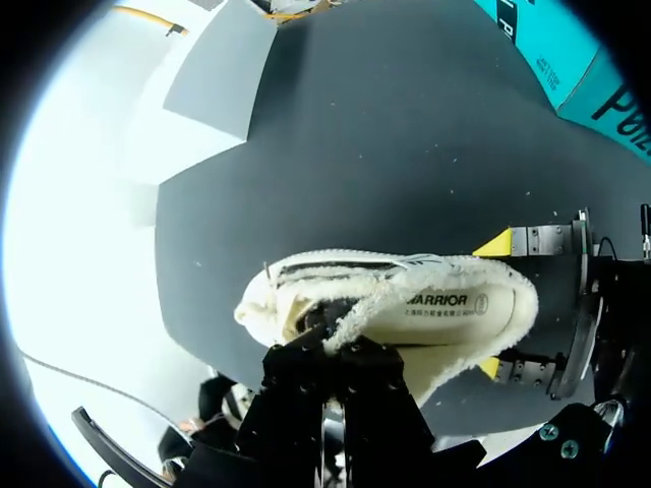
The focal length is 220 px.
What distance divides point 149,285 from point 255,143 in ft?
3.858

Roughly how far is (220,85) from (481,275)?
354 mm

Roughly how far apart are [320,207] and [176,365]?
162.4cm

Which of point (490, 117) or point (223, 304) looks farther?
point (223, 304)

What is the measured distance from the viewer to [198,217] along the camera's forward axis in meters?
0.310

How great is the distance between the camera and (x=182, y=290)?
349mm

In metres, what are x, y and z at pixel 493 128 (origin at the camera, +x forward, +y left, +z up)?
(0.138, -0.157, 0.117)

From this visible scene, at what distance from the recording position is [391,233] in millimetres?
189

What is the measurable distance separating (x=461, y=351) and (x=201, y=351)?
1.421ft

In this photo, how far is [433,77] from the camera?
6.12 inches

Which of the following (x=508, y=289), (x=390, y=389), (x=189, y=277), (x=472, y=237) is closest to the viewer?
(x=390, y=389)

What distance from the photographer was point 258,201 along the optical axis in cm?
25.1

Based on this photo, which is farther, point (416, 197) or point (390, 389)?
point (416, 197)

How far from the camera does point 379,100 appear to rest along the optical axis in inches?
7.24

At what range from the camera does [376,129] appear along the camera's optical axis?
189 mm

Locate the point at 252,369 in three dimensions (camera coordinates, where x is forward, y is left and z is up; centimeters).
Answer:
(27.4, 11.9, -18.1)

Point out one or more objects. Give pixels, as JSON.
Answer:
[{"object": "fleecy tongue", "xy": [350, 315]}]

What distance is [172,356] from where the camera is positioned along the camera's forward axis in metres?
1.047
